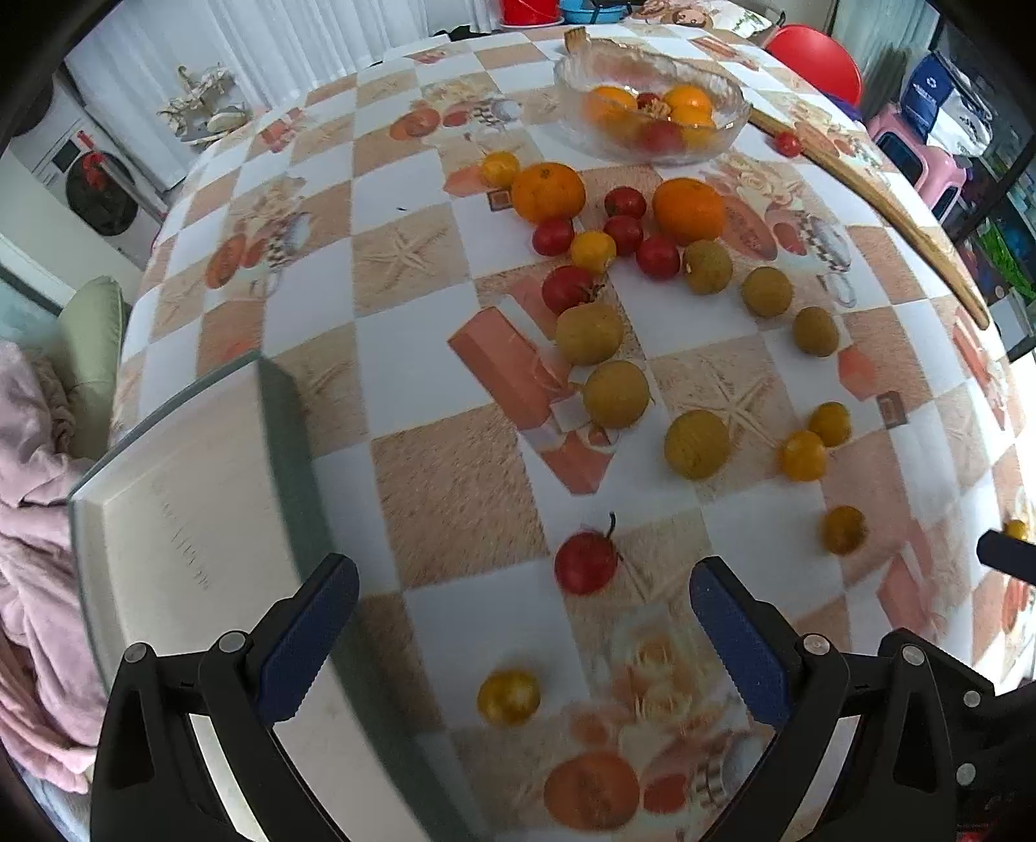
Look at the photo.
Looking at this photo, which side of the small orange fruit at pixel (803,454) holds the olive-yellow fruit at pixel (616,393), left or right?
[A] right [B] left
B

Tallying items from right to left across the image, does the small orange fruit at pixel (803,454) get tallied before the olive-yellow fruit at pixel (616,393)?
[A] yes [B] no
A

